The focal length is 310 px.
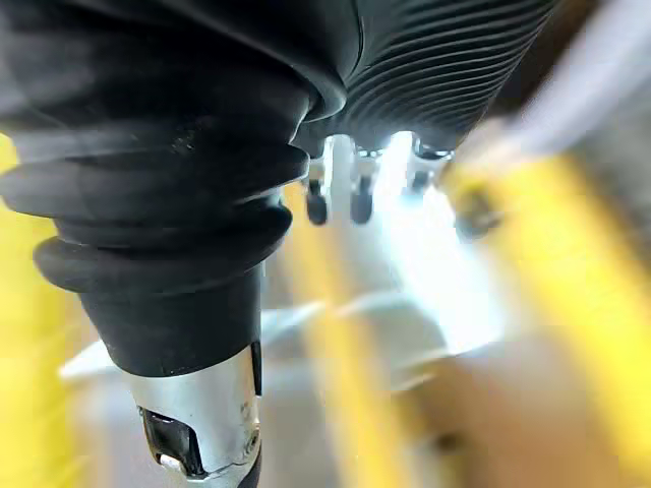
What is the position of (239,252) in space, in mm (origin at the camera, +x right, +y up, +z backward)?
(-17, 1, -65)

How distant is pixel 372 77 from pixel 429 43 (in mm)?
13

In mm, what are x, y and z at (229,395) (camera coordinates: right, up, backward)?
(-25, -40, -88)

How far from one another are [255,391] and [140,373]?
0.04 meters

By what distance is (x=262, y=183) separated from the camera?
0.06m

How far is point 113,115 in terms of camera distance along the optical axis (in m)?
0.04

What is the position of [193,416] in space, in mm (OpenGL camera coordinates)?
(-35, -46, -88)

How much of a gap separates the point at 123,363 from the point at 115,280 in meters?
0.03

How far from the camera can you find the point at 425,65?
0.221ft

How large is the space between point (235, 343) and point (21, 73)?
65 mm

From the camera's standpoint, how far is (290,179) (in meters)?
0.07

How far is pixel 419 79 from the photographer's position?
72 millimetres

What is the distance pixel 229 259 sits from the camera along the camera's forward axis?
6.4 centimetres

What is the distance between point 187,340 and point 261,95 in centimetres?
5.6

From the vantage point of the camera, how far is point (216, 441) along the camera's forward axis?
0.09m

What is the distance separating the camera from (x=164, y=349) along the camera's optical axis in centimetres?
7.4

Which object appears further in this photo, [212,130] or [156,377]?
[156,377]

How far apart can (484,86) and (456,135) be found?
0.066ft

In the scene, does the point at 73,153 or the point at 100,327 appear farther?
the point at 100,327

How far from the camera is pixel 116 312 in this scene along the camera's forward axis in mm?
68

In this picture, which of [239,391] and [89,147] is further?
[239,391]
